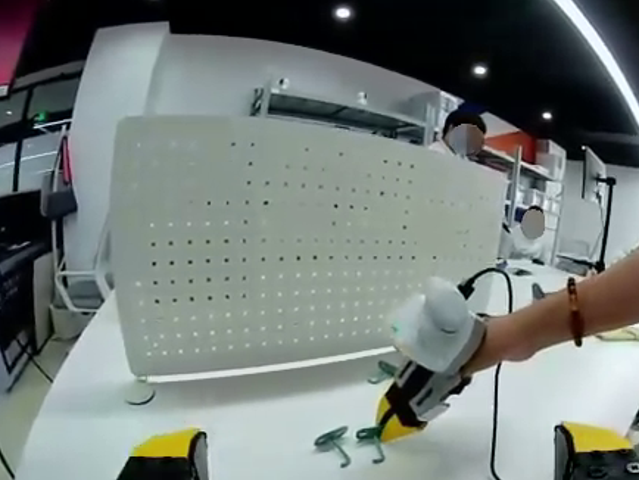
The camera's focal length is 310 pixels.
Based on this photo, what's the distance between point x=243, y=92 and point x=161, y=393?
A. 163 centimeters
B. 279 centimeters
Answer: B.
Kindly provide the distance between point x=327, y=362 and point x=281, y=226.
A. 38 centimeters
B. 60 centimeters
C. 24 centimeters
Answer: C.
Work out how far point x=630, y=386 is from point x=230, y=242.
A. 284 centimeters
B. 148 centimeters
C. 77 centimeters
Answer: C.
